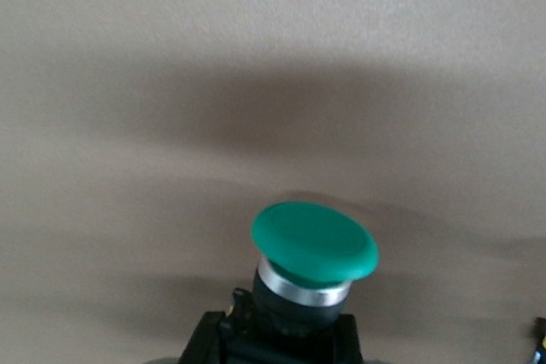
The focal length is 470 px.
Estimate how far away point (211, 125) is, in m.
0.172
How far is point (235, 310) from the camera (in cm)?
15.7
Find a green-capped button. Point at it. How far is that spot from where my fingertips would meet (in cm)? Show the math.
Where the fingertips would meet: at (281, 342), depth ≈ 16.4 cm
Green-capped button: at (316, 243), depth ≈ 14.2 cm
Ahead = object depth - fingertip depth = 14.2 - 16.4 = -2.2 cm
Right of the fingertips ≈ 1.2 cm
Down from the fingertips ≈ -3.8 cm
Total distance = sqrt(ahead^2 + right^2 + down^2) = sqrt((-2.2)^2 + 1.2^2 + (-3.8)^2) = 4.6 cm
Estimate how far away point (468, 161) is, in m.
0.174
